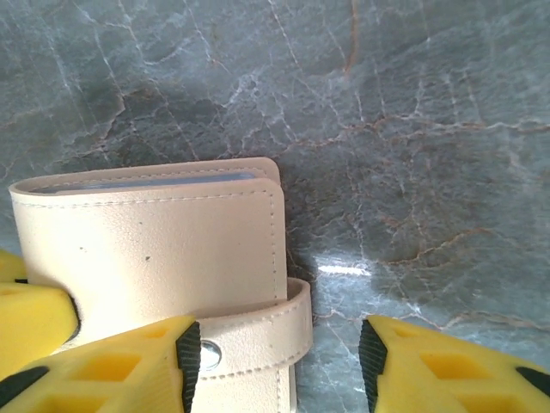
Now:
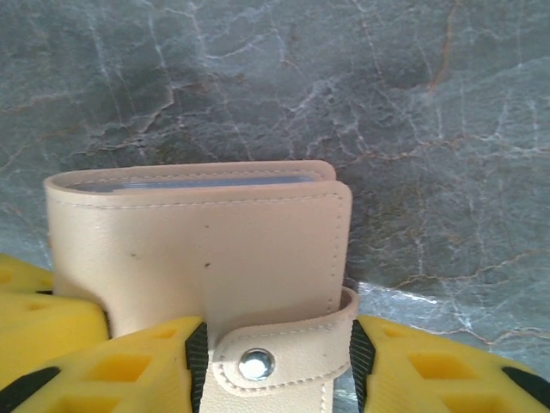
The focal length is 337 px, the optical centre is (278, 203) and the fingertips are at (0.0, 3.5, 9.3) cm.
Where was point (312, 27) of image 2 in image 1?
[230, 24]
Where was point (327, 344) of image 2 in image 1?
[272, 335]
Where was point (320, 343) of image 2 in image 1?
[265, 334]
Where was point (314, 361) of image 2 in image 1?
[260, 352]
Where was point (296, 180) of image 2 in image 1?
[235, 177]
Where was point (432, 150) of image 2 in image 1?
[356, 133]
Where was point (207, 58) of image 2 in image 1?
[146, 64]
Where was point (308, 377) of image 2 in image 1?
[256, 367]
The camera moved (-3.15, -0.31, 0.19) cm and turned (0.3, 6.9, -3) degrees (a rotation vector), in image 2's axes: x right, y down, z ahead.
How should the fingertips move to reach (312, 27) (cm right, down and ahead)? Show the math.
Match in image 1: (230, 24)
Lens distortion: small
Corrected for the turn = (230, 24) rotated by (-0.3, -6.9, 3) degrees = (198, 19)
Shift in x = 198 - 312 = -114 px
Pixels from centre = 198 - 278 = -80 px
Depth = (focal length · move right - pixels from centre · move ahead) / shift = (337 · (-3.15) - (-80) · 0.19) / (-114) = (-1061.55 - (-15.2)) / (-114) = -1046.35 / (-114) = 9.2 cm
Right of the camera = (x - centre x) · depth / focal length = (312 - 278) · 9.2 / 337 = 0.9 cm
Down from the camera = (y - centre y) · depth / focal length = (27 - 203) · 9.2 / 337 = -4.8 cm
From the fingertips = (right, down, depth) - fingertips = (0.9, -4.8, 9.2) - (0.0, 3.5, 9.3) = (0.9, -8.3, -0.1) cm
Between the fingers? no
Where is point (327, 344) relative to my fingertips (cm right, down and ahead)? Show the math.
Match in image 1: (272, 335)
Lens distortion: small
Corrected for the turn = (272, 335) rotated by (-0.3, -6.9, 3) degrees = (224, 337)
Shift in x = 224 - 327 = -103 px
Pixels from centre = 224 - 278 = -54 px
Depth = (focal length · move right - pixels from centre · move ahead) / shift = (337 · (-3.15) - (-54) · 0.19) / (-103) = (-1061.55 - (-10.26)) / (-103) = -1051.29 / (-103) = 10.2 cm
Right of the camera = (x - centre x) · depth / focal length = (327 - 278) · 10.2 / 337 = 1.5 cm
Down from the camera = (y - centre y) · depth / focal length = (344 - 203) · 10.2 / 337 = 4.3 cm
From the fingertips = (right, down, depth) - fingertips = (1.5, 4.3, 10.2) - (0.0, 3.5, 9.3) = (1.5, 0.8, 0.9) cm
Between the fingers? maybe
